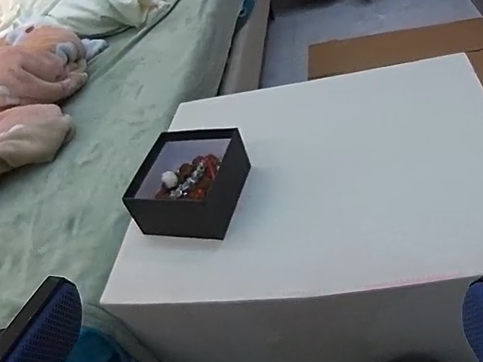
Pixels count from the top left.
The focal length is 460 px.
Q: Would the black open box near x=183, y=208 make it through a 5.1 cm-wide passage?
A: No.
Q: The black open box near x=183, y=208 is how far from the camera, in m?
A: Approximately 0.450 m.
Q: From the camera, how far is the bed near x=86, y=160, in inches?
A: Depth: 26.0 in.
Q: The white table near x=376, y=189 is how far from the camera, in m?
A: 0.461 m.
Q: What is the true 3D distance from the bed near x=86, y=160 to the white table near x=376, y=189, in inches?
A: About 17.2 in, straight-line.
